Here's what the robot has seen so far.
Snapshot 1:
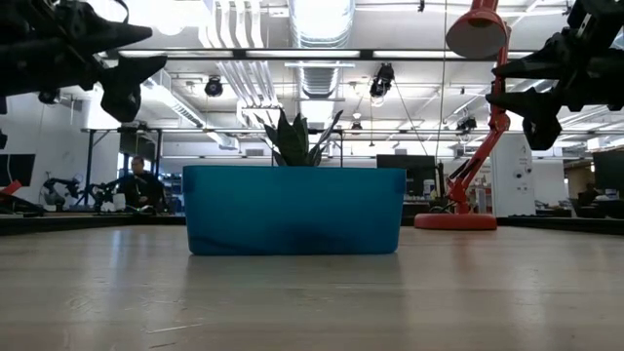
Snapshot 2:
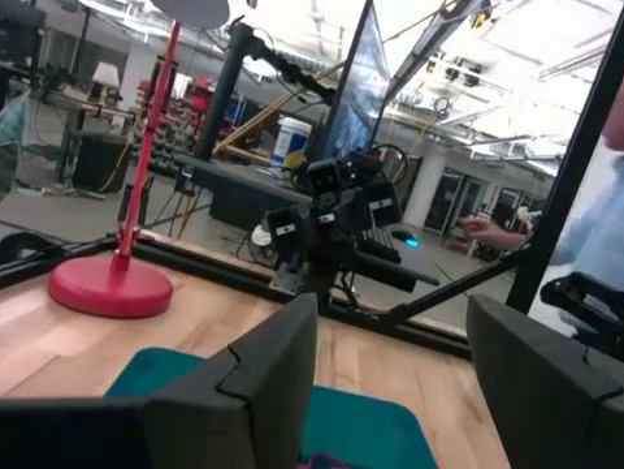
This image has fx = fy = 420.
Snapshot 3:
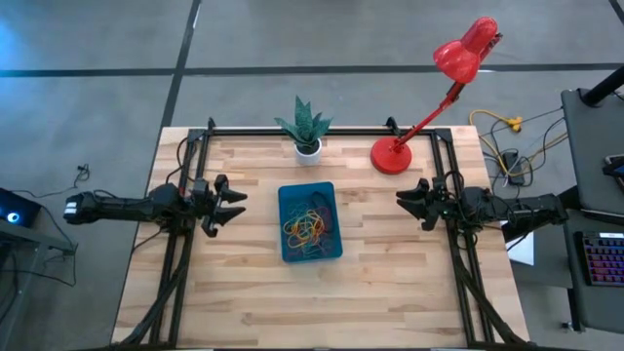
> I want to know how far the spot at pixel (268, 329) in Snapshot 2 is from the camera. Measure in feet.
0.3 ft
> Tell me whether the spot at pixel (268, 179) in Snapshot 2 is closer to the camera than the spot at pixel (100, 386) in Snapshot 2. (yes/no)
no
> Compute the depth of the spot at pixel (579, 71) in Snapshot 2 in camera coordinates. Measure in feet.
12.8 ft
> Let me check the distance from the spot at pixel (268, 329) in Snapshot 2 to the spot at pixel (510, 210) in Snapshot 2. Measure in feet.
15.7 ft
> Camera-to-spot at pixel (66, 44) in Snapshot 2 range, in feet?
13.0 ft
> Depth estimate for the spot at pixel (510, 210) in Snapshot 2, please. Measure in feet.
14.3 ft
